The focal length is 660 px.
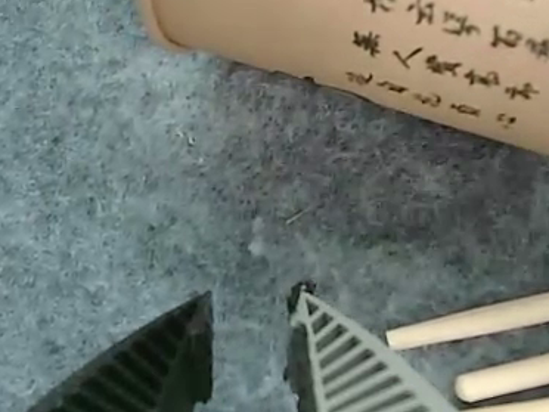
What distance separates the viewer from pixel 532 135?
4.66 inches

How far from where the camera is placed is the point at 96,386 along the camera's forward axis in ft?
0.33

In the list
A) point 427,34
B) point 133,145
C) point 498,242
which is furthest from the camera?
point 133,145

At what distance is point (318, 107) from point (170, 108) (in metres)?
0.04

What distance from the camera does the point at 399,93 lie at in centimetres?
12.1

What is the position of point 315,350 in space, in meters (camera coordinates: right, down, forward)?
(0.007, 0.025, 0.117)

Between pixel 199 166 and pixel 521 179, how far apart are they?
7.4cm

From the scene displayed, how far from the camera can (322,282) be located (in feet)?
0.50

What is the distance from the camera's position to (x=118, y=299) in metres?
0.16

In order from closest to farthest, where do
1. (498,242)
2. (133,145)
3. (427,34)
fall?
(427,34) < (498,242) < (133,145)

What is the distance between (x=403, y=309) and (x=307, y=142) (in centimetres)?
4.5

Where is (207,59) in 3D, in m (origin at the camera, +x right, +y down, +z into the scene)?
(-0.017, -0.037, 0.170)

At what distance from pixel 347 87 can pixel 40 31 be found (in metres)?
0.10

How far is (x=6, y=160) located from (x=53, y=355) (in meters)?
0.06

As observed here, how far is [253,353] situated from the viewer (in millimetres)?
154

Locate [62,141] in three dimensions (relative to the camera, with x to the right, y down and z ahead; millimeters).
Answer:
(-57, -17, 175)

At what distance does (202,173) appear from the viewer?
16.5cm

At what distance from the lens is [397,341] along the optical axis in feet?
0.48

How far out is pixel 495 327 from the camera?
0.14 meters

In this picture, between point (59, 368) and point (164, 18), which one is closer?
point (164, 18)

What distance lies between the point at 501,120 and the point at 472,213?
0.04m

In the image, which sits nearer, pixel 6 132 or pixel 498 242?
pixel 498 242
